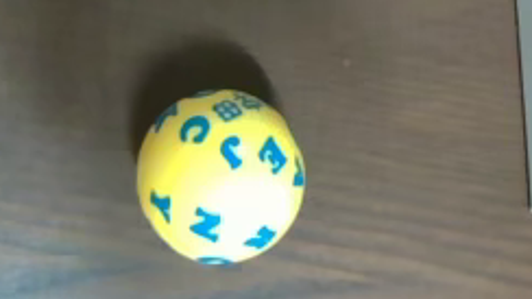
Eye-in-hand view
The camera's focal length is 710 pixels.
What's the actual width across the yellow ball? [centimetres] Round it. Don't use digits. six centimetres
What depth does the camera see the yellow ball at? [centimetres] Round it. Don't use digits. twenty-five centimetres
